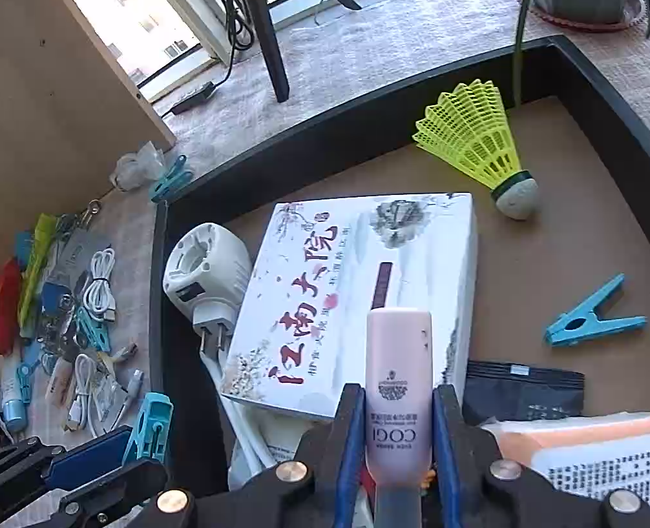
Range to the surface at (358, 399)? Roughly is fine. ~109 millimetres
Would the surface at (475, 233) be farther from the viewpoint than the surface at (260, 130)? nope
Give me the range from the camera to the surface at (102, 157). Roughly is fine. ~417 millimetres
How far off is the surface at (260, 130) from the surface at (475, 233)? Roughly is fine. ~230 millimetres
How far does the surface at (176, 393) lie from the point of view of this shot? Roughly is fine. ~228 millimetres
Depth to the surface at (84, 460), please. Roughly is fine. ~154 millimetres
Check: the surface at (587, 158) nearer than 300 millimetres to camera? yep
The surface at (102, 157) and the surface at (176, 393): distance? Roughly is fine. ~333 millimetres
